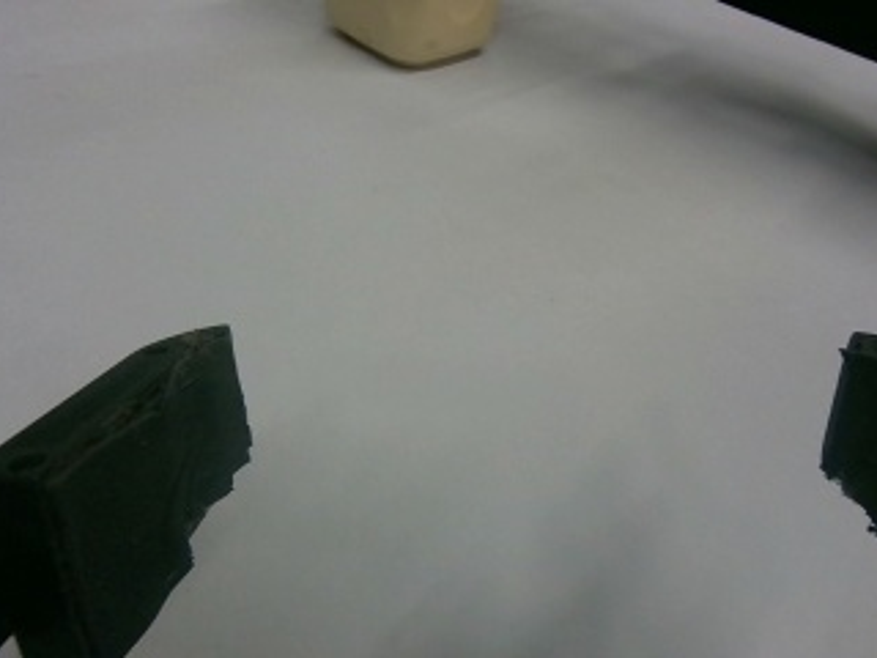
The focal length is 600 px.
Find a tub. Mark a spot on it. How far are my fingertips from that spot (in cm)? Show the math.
Where the fingertips would meet: pixel (527, 368), depth: about 11.4 cm
Tub: pixel (412, 28), depth: about 31.7 cm
Forward = object depth - fingertip depth = 31.7 - 11.4 = 20.3 cm
Right of the fingertips: about -4.4 cm
Down from the fingertips: about -16.9 cm
Distance = sqrt(forward^2 + right^2 + down^2) = sqrt(20.3^2 + (-4.4)^2 + (-16.9)^2) = 26.8 cm
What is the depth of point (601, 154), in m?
0.31
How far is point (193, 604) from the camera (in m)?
0.13
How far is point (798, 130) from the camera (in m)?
0.37
